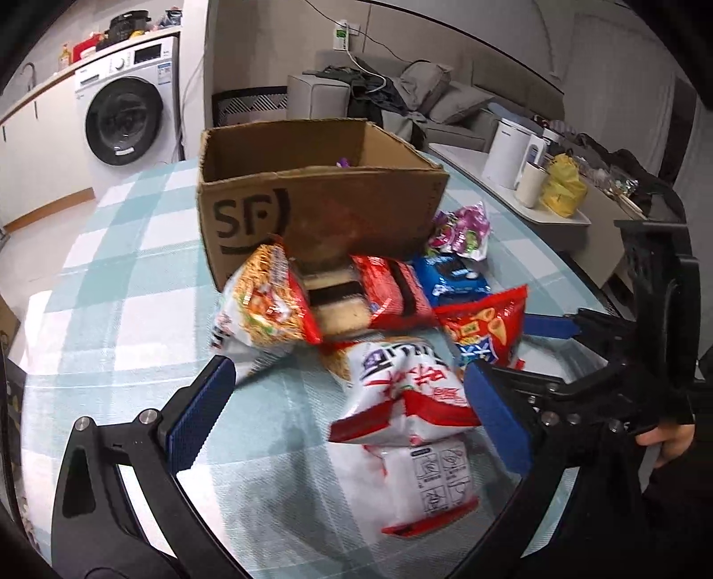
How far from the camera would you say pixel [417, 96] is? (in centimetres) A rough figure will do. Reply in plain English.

The camera is separated from pixel [417, 96] by 150 cm.

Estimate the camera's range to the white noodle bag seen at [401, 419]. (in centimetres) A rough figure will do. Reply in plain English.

In this image, the depth of the white noodle bag seen at [401, 419] is roughly 14 cm.

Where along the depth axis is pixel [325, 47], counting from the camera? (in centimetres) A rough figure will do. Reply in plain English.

In camera coordinates, pixel [325, 47] has a depth of 150 cm.

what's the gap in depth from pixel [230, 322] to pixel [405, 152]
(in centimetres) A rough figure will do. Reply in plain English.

Along the optical axis, pixel [405, 152] is offset behind pixel [230, 322] by 12 cm.

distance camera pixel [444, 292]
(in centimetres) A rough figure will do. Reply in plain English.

The image puts pixel [444, 292] at a depth of 25 cm.

